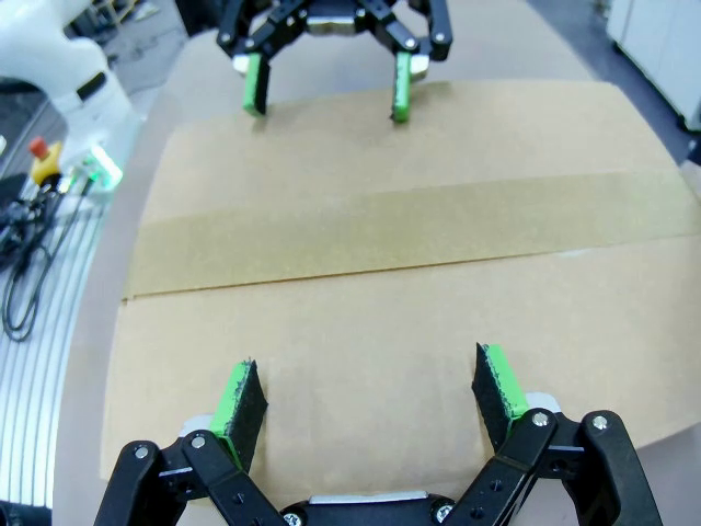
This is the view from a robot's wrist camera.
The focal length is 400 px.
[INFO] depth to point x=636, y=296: 14.7 cm
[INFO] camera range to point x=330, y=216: 19.0 cm
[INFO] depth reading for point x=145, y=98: 204.7 cm
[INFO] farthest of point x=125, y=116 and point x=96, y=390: point x=125, y=116
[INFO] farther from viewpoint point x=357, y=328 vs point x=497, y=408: point x=357, y=328
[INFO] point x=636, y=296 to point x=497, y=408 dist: 9.7 cm
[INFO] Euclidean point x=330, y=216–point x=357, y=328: 6.0 cm
